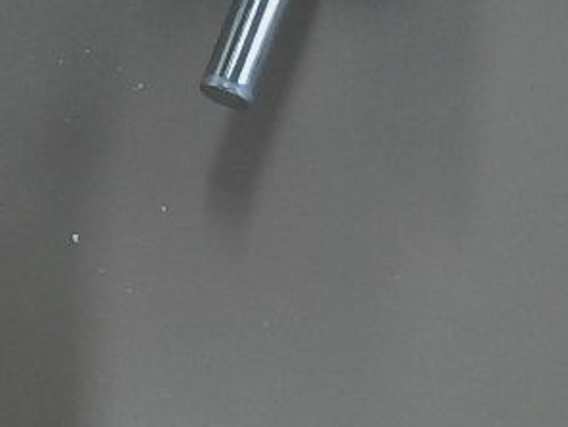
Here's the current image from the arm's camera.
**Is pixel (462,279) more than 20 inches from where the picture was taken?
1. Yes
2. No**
2.

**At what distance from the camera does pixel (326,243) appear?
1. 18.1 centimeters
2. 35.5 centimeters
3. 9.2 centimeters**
2.

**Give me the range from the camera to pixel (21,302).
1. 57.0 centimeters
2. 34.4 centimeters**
2.

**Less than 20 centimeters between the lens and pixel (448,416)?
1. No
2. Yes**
1.

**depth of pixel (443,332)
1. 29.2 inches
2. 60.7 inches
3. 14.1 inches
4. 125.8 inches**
3.

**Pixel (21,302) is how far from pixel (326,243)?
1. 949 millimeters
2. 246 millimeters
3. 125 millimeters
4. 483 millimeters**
3.

